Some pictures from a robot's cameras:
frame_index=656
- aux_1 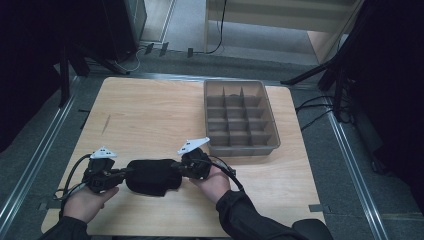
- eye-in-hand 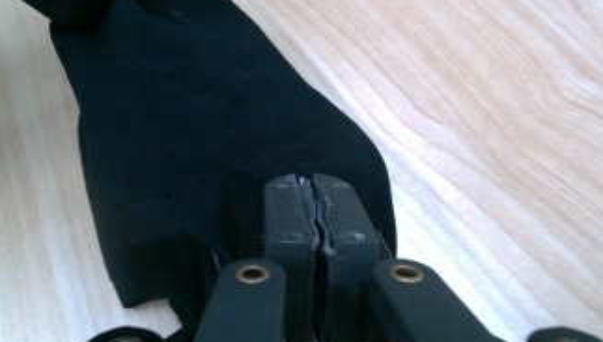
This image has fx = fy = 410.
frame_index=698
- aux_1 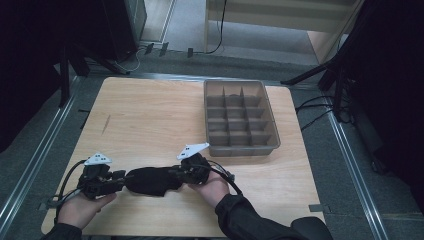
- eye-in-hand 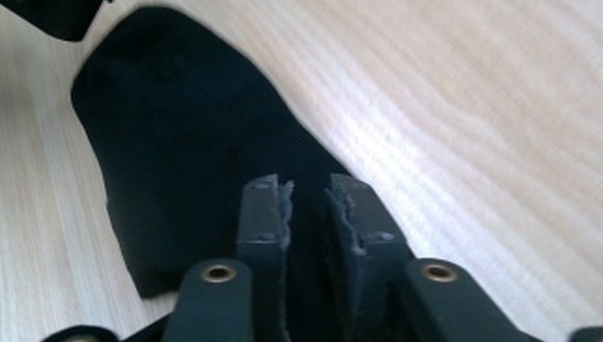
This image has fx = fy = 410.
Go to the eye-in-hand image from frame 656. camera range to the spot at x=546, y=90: 7.2 inches
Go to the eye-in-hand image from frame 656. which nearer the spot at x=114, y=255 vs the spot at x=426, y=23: The spot at x=114, y=255
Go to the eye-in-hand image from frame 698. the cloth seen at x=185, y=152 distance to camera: 6.9 inches
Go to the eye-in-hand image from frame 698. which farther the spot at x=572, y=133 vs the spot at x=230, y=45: The spot at x=230, y=45
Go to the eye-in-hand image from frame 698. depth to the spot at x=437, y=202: 6.1 inches
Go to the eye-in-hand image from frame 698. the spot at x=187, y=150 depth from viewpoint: 6.9 inches
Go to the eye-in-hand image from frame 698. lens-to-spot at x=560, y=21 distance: 7.6 inches
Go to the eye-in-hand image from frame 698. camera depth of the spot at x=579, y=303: 5.2 inches
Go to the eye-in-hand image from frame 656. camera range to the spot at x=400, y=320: 2.4 inches
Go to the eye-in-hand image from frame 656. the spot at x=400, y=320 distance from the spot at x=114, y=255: 4.9 inches
